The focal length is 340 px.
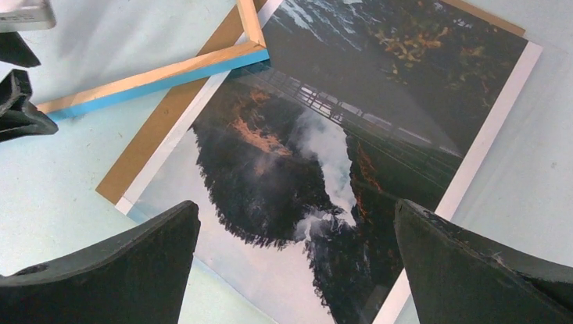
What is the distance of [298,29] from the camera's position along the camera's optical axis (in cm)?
39.5

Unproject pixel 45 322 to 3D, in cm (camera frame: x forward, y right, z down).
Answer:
(6.1, -4.3, 2.9)

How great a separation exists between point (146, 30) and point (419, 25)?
32.4 cm

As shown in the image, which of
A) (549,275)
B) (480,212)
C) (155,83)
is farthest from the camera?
(155,83)

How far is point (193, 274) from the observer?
337 mm

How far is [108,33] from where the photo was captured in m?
0.419

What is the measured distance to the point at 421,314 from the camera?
0.384 ft

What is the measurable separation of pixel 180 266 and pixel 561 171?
0.378 metres

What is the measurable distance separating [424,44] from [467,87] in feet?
0.221

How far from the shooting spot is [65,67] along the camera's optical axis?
412 mm

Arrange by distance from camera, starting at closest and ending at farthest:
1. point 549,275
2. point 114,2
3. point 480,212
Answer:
point 549,275
point 480,212
point 114,2

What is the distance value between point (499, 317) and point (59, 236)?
411 millimetres

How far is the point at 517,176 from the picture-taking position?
1.085ft

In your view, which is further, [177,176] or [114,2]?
[114,2]

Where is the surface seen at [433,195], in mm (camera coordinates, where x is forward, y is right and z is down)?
(332, 148, 34)

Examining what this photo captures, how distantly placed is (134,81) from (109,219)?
0.500 feet

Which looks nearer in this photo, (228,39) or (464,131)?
(464,131)

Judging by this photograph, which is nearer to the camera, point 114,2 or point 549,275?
point 549,275

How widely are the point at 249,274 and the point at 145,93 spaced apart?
23.4cm

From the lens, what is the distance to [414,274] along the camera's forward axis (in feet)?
0.404

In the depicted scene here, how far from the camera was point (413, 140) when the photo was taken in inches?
13.73

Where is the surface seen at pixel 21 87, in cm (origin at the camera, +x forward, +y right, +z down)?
(27.1, -21.0, -5.9)

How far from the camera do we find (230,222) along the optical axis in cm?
34.5
